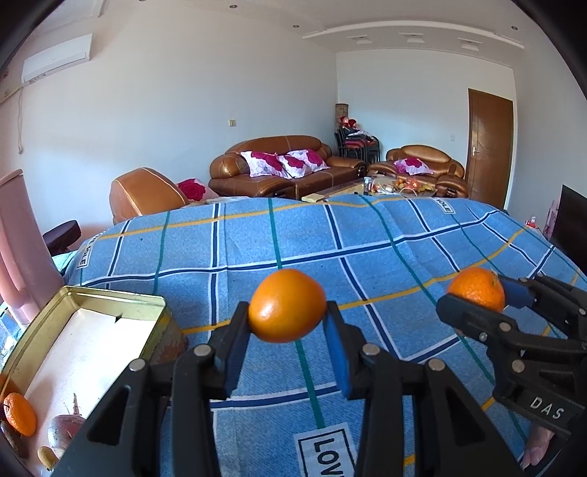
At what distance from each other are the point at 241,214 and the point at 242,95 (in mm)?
2874

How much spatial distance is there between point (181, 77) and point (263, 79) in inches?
48.20

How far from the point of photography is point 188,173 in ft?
7.411

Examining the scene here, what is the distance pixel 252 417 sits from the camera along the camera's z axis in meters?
0.124

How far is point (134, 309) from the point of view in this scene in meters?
0.181

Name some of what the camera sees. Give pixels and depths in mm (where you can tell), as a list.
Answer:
- gold tin (91, 304)
- blue checked cloth (367, 235): 285 mm
- smooth orange (287, 304): 97 mm

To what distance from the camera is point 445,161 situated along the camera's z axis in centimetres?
264.2

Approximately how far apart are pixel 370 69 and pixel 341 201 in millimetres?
4497

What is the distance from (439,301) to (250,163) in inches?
93.98

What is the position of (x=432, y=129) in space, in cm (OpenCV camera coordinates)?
(247.4, -206.0, 280.1)

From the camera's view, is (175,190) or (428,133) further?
(428,133)

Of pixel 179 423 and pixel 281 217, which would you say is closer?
pixel 179 423

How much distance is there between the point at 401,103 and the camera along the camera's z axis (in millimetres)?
2948

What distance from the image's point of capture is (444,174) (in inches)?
102.75

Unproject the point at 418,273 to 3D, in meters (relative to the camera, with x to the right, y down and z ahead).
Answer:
(0.163, 0.028, 0.244)

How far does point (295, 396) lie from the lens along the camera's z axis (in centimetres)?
13.9

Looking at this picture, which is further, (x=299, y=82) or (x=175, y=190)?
(x=299, y=82)

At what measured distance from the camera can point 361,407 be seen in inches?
4.92
